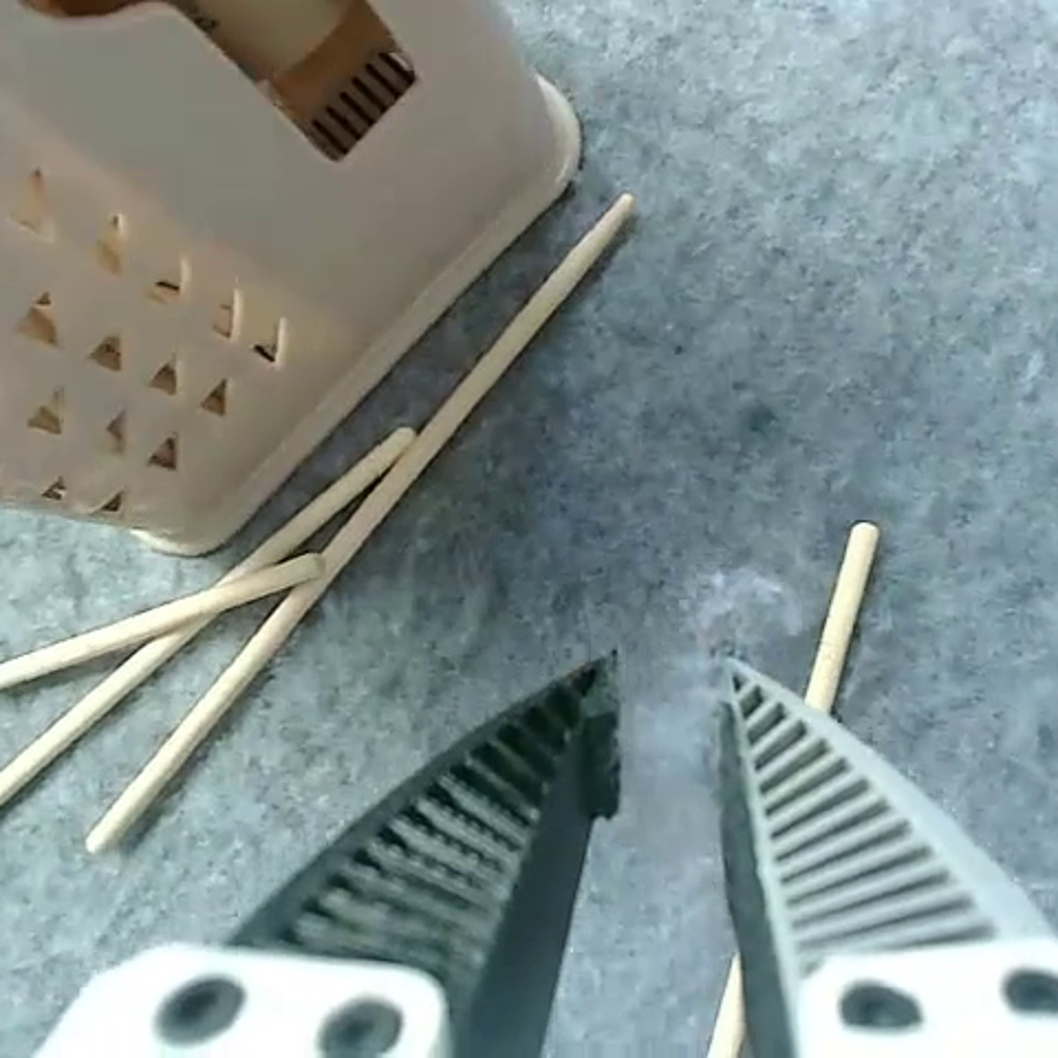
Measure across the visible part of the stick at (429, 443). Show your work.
Actual size ≈ 19.2 cm
Edge pixels: (92, 852), (631, 199)
Apparent size = sqrt((631 - 92)^2 + (852 - 199)^2) = 847 px
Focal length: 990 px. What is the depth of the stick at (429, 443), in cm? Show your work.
Depth = focal length * actual size / apparent size = 990 * 19.2 / 847 = 22.4 cm
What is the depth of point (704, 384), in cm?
21.7
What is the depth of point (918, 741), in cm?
19.7
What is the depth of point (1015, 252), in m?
0.21
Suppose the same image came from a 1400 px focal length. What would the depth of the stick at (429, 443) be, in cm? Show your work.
Depth = focal length * actual size / apparent size = 1400 * 19.2 / 847 = 31.7 cm
